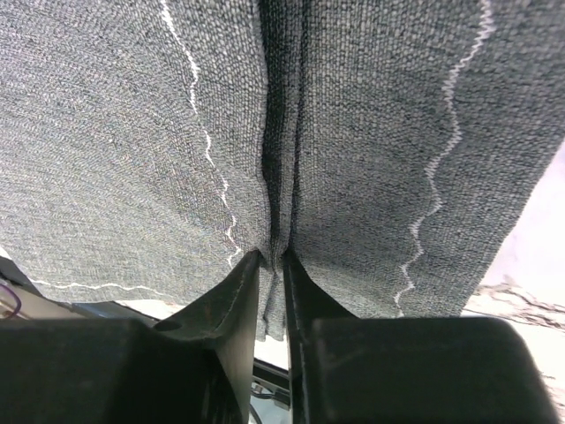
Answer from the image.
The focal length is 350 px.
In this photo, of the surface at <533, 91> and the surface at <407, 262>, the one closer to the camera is the surface at <533, 91>.
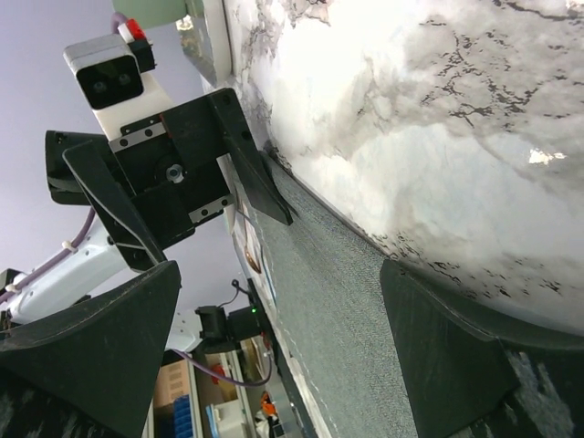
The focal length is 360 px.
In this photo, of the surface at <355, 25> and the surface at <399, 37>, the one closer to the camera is the surface at <399, 37>.
